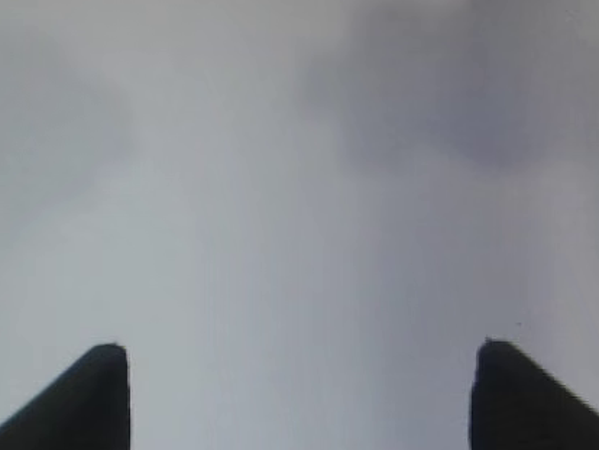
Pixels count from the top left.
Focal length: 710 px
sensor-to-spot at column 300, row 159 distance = 282 mm.
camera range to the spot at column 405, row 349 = 286 mm.
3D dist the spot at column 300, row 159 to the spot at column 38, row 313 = 117 mm.
